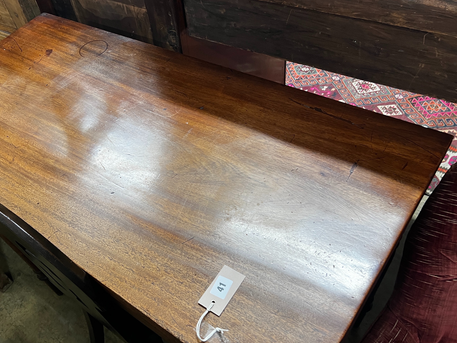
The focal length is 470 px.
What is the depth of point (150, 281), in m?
0.76
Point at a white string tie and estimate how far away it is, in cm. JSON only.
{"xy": [200, 325], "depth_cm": 71.2}
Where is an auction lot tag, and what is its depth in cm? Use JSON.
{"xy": [222, 289], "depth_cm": 73.5}
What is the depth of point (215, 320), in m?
0.71
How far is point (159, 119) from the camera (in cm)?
98.3
